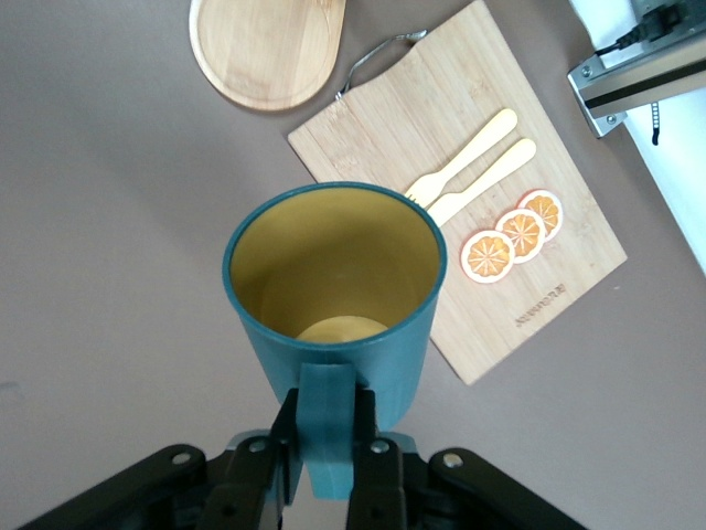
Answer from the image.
1. Could a parallel gripper set to 12 cm close around the teal cup @ [334, 269]? Write 1 for yes and 0 for no.
1
2. Determine the physical width of the handle @ [327, 385]. Answer in cm. Just the number.
1.7
3. Do you think the bamboo cutting board @ [403, 124] or the teal cup @ [334, 269] is closer to the camera?
teal cup
4. What's the physical length of the teal cup @ [334, 269] (cm)? Just the number.
11.0
